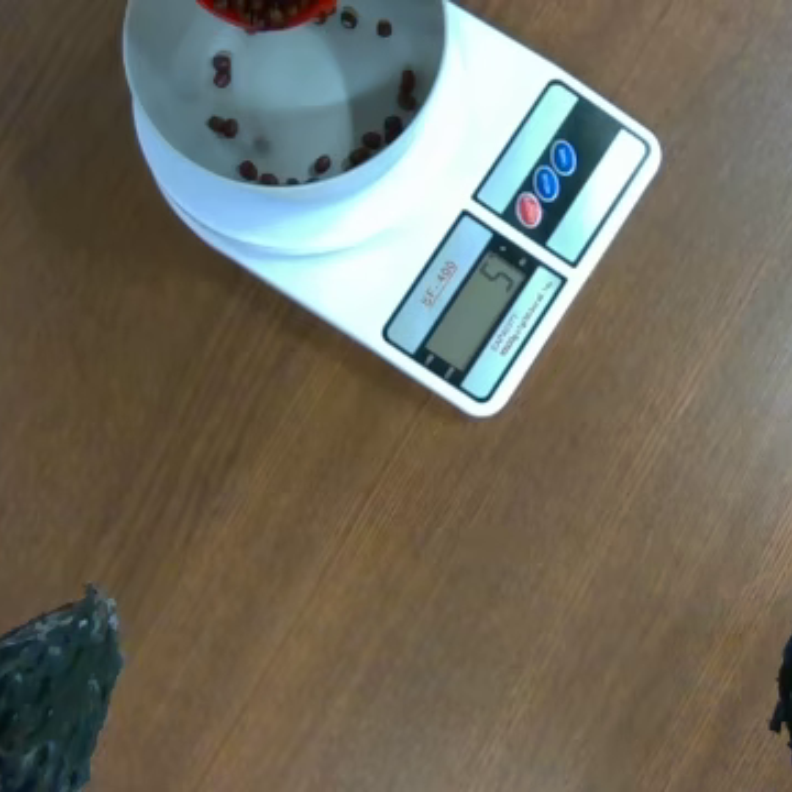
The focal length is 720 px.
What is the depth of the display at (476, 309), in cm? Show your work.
True size ≈ 5.2 cm
Edges: (443, 360), (507, 263)
Size in the image = √((507 - 443)² + (360 - 263)²) = 116 px
Depth = focal length · true size / size in the image = 720 · 5.2 / 116 = 32.3 cm
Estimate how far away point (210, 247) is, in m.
0.340
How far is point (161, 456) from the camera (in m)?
0.329
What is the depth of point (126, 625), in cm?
32.1
